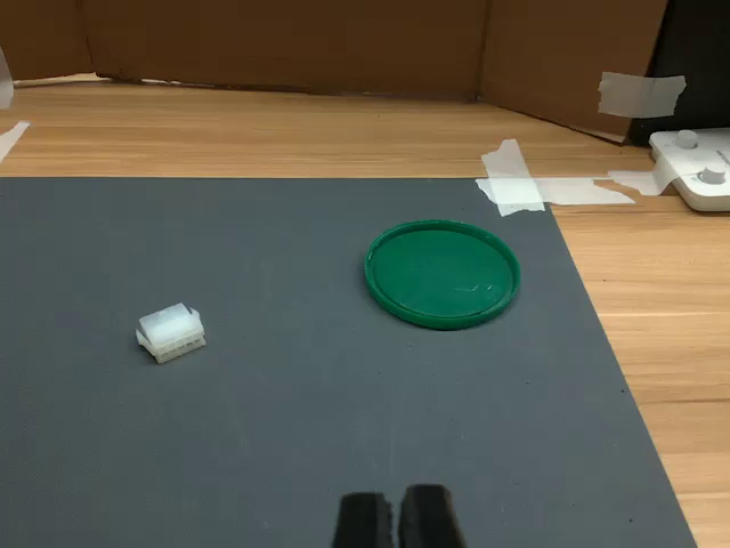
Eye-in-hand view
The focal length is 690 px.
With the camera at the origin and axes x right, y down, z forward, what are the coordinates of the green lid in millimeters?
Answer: (44, -2, 391)
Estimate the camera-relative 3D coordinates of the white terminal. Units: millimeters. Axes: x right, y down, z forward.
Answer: (-93, 28, 335)
